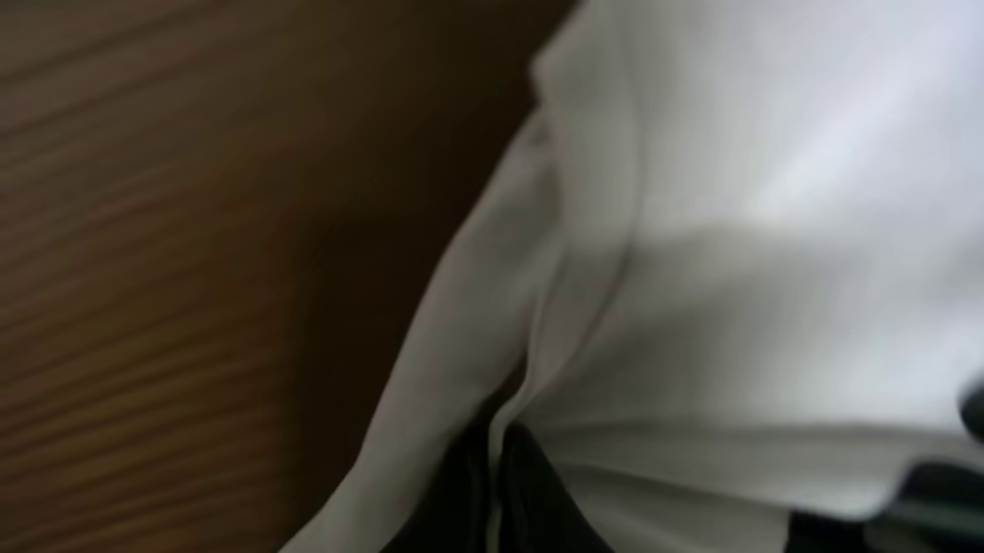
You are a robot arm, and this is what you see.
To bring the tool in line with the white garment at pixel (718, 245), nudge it right.
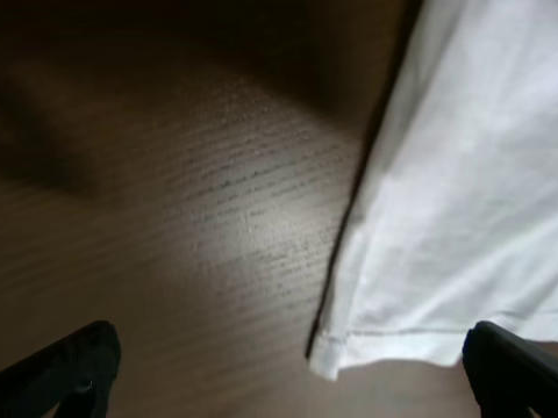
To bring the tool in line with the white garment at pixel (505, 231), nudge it right.
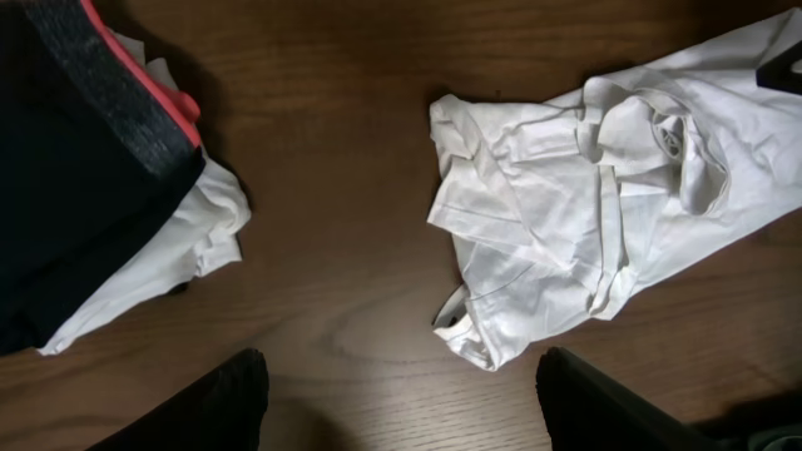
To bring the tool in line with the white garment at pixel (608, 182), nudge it right.
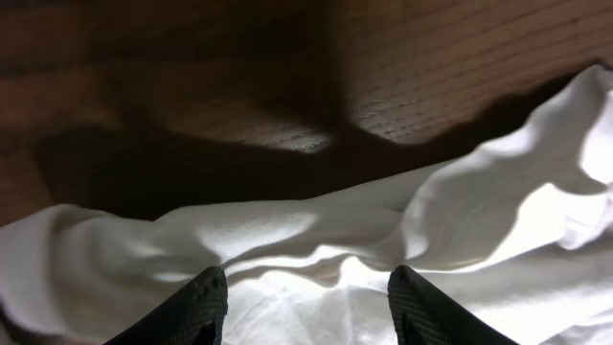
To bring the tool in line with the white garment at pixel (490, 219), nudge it right.
